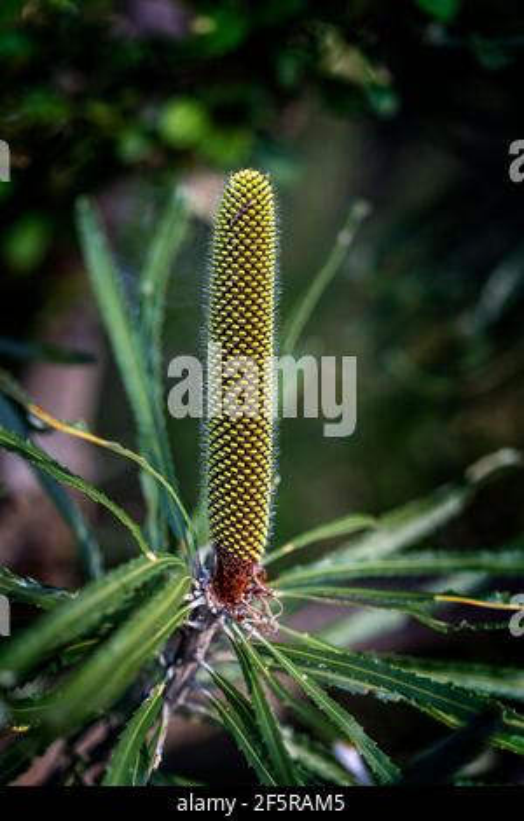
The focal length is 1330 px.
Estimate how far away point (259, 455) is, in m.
0.44
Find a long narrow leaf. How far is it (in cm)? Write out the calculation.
Position in the image: (116, 661)
Opposite edges: (44, 734), (189, 579)
Size in pixels = √((189 − 44)² + (734 − 579)²) = 212 px
Actual size ≈ 5.8 cm
Depth = focal length × actual size / size in pixels = 1330 × 5.8 / 212 = 36.4 cm
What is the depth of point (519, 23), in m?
0.63
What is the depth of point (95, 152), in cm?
65.1
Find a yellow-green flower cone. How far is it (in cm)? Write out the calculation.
Position in the image: (252, 383)
Opposite edges: (234, 603), (245, 170)
Size in pixels = √((245 − 234)² + (603 − 170)²) = 433 px
Actual size ≈ 14.2 cm
Depth = focal length × actual size / size in pixels = 1330 × 14.2 / 433 = 43.6 cm
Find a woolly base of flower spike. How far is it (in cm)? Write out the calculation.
Position in the image: (241, 591)
Opposite edges: (217, 551), (271, 631)
Size in pixels = √((271 − 217)² + (631 − 551)²) = 97 px
Actual size ≈ 3.3 cm
Depth = focal length × actual size / size in pixels = 1330 × 3.3 / 97 = 45.2 cm
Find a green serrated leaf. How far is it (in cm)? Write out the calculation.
Position in the image: (128, 360)
Opposite edges: (82, 200), (180, 535)
Size in pixels = √((180 − 82)² + (535 − 200)²) = 349 px
Actual size ≈ 14.2 cm
Depth = focal length × actual size / size in pixels = 1330 × 14.2 / 349 = 54.1 cm
